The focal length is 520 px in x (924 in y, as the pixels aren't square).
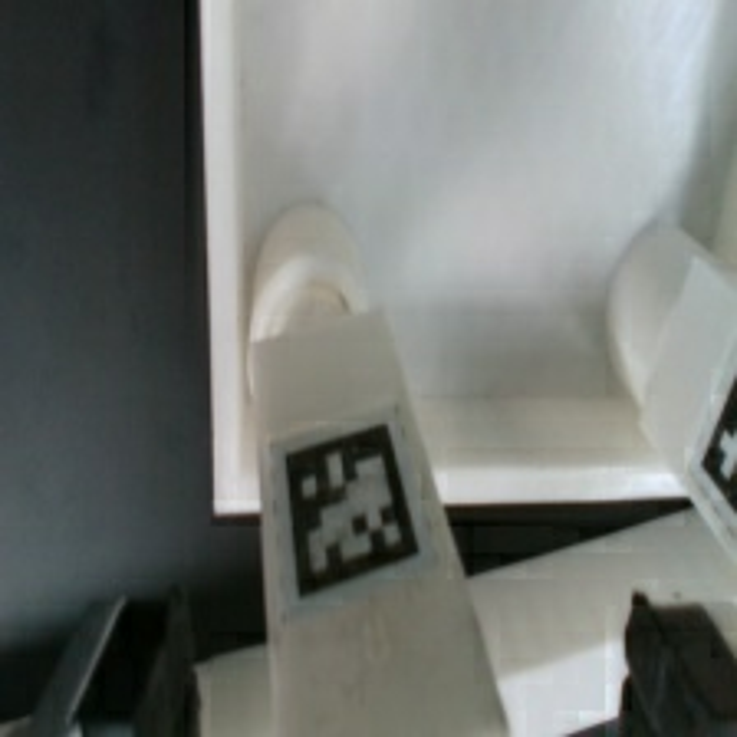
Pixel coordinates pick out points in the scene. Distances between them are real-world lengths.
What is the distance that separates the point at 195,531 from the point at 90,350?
4.6cm

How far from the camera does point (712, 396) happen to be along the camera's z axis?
14.3 centimetres

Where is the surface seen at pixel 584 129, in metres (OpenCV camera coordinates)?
(0.065, -0.041, 0.162)

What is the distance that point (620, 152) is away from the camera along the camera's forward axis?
0.165 meters

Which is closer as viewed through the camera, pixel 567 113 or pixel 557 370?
pixel 567 113

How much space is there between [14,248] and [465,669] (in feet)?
0.461

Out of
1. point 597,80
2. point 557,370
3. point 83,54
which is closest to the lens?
point 83,54

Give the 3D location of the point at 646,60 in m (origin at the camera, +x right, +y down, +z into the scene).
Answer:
(0.083, -0.052, 0.159)

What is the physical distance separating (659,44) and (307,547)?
14.1 cm

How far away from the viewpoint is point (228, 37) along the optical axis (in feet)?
0.379

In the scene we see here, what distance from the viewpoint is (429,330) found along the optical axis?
0.170m

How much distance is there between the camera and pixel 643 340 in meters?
0.171

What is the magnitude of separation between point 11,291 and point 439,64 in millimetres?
128

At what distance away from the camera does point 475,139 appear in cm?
15.7

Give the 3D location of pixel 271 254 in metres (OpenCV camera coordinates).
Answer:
(-0.027, -0.016, 0.139)

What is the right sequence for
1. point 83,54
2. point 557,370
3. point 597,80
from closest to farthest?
point 83,54 < point 597,80 < point 557,370

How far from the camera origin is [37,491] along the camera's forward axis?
164mm

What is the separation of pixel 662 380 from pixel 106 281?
0.544ft

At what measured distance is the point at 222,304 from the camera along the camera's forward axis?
12.8 centimetres

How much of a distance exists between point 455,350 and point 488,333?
11mm

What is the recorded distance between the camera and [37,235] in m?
0.146

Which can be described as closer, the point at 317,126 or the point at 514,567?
the point at 317,126
